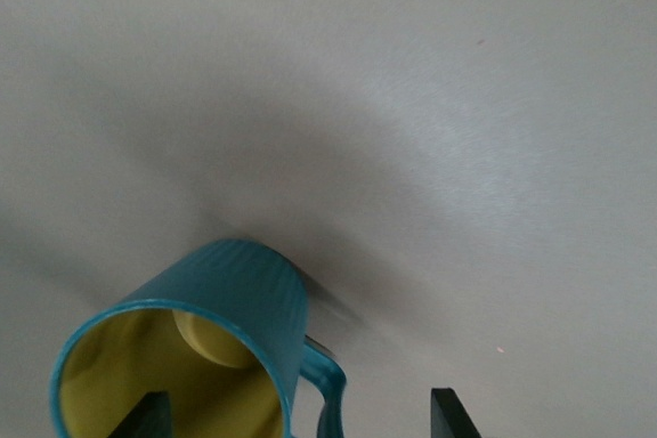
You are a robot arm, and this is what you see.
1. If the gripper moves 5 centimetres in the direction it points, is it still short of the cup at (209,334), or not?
Yes
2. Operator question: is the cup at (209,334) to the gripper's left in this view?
Yes
